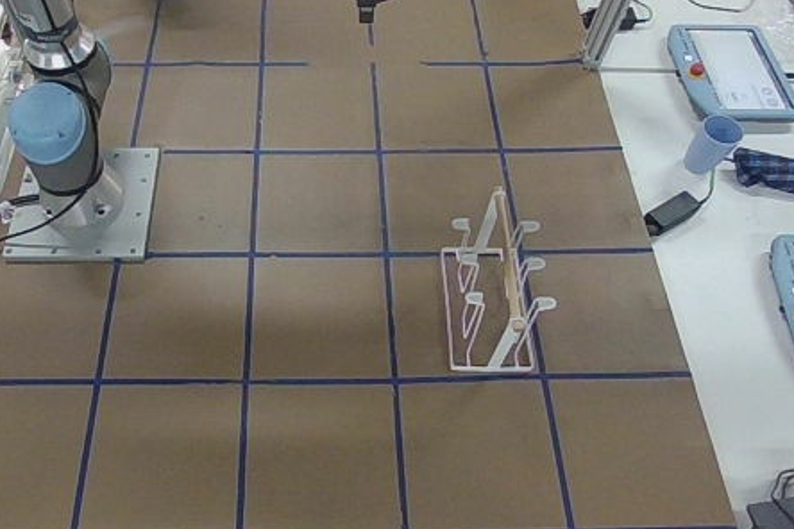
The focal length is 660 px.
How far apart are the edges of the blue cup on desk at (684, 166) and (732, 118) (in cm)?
12.1
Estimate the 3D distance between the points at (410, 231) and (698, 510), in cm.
62.2
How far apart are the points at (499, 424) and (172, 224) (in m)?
0.670
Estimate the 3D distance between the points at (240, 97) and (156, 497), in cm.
81.2
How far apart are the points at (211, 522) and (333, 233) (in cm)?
53.6
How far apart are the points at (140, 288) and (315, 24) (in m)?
0.748
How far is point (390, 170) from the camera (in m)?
1.269
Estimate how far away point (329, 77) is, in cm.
139.7
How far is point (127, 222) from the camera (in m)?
1.202
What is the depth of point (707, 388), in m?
1.130
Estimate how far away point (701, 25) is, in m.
1.546
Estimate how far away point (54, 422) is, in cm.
103.0
